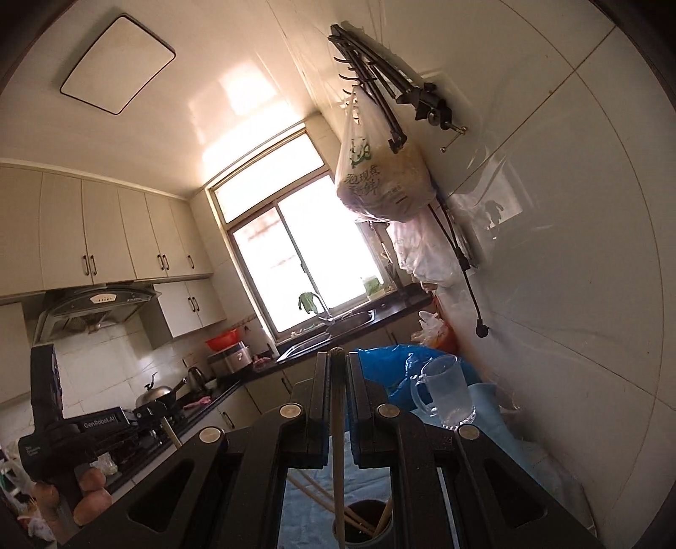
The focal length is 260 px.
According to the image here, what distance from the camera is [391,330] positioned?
152.6cm

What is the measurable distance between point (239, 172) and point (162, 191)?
0.799 m

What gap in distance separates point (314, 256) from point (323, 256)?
83mm

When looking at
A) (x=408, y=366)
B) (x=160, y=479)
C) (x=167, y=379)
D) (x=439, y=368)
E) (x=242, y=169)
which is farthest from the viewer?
(x=242, y=169)

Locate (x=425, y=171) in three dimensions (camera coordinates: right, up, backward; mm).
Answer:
(207, 271, -510)

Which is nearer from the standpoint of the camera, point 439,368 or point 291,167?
point 439,368

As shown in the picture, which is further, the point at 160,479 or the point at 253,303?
the point at 253,303

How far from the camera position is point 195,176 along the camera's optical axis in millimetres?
2039

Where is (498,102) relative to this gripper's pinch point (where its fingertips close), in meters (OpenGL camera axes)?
(0.186, 0.253, -0.059)

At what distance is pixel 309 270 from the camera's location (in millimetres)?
2253

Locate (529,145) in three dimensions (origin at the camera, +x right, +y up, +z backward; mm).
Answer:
(214, 160, -187)

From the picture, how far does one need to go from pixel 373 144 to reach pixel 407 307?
113.0cm

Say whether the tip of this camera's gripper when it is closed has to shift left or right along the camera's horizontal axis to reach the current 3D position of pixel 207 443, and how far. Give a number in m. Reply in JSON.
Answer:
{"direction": "left", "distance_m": 0.037}

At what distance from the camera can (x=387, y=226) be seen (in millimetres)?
1849

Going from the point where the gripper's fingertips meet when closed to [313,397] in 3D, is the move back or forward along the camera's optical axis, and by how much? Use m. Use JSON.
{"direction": "back", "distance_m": 0.042}

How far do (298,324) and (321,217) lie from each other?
0.975 meters

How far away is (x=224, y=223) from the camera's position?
2.348 metres

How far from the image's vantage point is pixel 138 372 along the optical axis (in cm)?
142.0

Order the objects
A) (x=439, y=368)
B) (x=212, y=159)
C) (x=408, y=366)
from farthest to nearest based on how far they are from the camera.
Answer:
1. (x=212, y=159)
2. (x=408, y=366)
3. (x=439, y=368)

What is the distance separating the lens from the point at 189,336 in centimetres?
203.5

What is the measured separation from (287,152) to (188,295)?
159.1 cm

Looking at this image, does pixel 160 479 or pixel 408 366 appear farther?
pixel 408 366

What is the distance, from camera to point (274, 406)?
171.7 centimetres

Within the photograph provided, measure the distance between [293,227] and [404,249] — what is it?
5.555ft

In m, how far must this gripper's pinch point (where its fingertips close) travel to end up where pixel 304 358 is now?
1.567

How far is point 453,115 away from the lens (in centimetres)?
29.6

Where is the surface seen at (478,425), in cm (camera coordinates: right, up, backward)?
(29.5, -26.9, -41.6)
